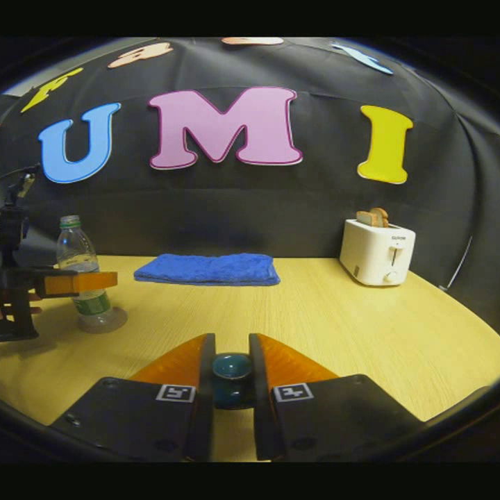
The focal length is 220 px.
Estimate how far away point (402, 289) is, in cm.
41.9
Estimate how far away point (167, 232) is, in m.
0.65
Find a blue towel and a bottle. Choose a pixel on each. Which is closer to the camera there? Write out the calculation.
Blue towel: at (239, 269), depth ~ 55.9 cm
Bottle: at (101, 318), depth ~ 31.9 cm
Depths: 31.9 < 55.9
Closer to the camera: bottle
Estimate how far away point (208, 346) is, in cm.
12.3
